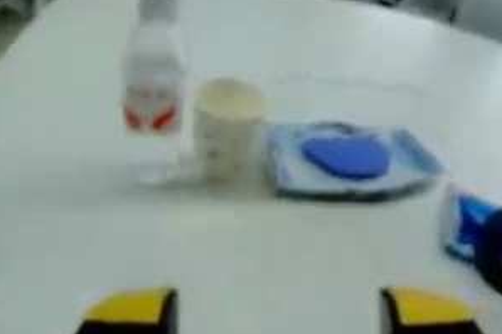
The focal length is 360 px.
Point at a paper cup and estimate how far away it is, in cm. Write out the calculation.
Position in the image: (229, 105)
Edge pixels: (229, 78), (229, 181)
Size in pixels = 181 - 78 = 103 px
Actual size: about 9.9 cm
Depth = focal length * actual size / size in pixels = 360 * 9.9 / 103 = 34.6 cm
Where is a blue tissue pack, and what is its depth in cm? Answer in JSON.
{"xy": [322, 161], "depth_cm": 38.3}
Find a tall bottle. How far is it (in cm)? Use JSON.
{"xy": [154, 59], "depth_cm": 25.3}
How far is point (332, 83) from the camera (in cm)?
57.4
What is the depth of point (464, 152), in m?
0.495
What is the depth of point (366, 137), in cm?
44.8
